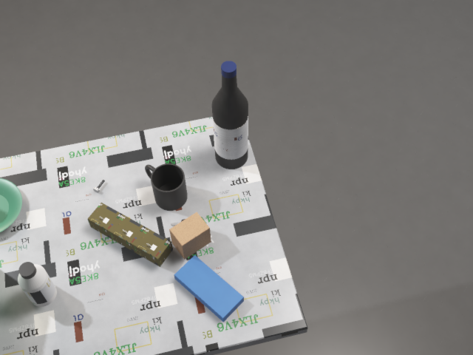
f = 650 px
Is distance camera to point (463,30) smaller than 2 m?
A. No
B. Yes
A.
Find the depth of the box located at (130,234).
A. 0.75 m
B. 1.35 m
B.
How far from the camera would you say the mug located at (168,182) is?
A. 3.13 m
B. 1.45 m
B.
point (412,140) vs the bottle located at (36,284), which is further away
A. the bottle located at (36,284)
B. point (412,140)
B.
the depth at point (434,126)?
A. 2.63 m
B. 1.56 m
C. 0.92 m
D. 0.54 m
A.
What's the spatial distance between the mug located at (168,182) and the box located at (130,234)?
A. 0.16 m
B. 0.03 m
C. 0.07 m
D. 0.36 m
A.
In three-dimensional space, how far apart are the bottle located at (36,284) and point (434,126)?
A. 1.88 m
B. 2.68 m
C. 5.44 m
D. 3.82 m
A.
